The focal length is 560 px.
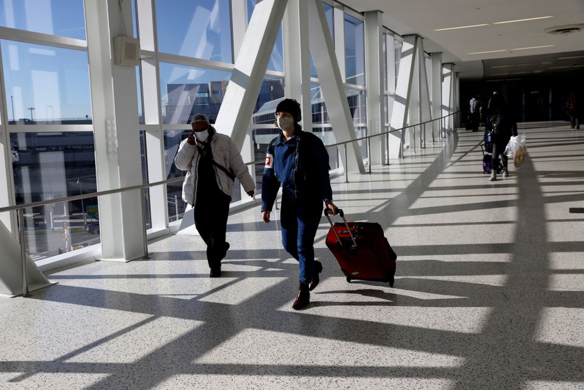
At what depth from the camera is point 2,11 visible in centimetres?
595

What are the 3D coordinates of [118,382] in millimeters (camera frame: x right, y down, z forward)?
(-987, 1066, 3170)

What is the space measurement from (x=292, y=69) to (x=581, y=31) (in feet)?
35.3

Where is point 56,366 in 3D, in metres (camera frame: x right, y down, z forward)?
(-1.46, 1.06, 3.46)

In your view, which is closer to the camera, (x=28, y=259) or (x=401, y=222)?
(x=28, y=259)

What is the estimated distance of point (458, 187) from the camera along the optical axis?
10812 mm

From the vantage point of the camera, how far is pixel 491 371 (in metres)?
3.10

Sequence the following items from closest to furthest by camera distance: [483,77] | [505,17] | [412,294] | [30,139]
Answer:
[412,294] < [30,139] < [505,17] < [483,77]

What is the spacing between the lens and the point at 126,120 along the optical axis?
250 inches

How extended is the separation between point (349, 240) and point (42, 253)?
3.90 metres

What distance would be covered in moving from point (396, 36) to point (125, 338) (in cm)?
2034

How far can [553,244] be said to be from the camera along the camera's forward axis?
6.05 metres

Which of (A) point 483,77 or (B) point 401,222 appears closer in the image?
(B) point 401,222

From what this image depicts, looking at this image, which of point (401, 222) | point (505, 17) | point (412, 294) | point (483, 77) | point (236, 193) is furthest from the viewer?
point (483, 77)

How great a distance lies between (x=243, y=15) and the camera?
1066cm

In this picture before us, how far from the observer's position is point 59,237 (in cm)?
679

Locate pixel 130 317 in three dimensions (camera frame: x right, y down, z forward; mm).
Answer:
(-1261, 952, 4355)

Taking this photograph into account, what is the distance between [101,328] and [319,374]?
1832mm

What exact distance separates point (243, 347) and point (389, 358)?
0.94 m

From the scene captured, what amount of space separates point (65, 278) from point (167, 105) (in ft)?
13.6

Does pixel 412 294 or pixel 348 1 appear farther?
pixel 348 1

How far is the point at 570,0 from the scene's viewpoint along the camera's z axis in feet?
39.7

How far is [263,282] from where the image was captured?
5.16 metres
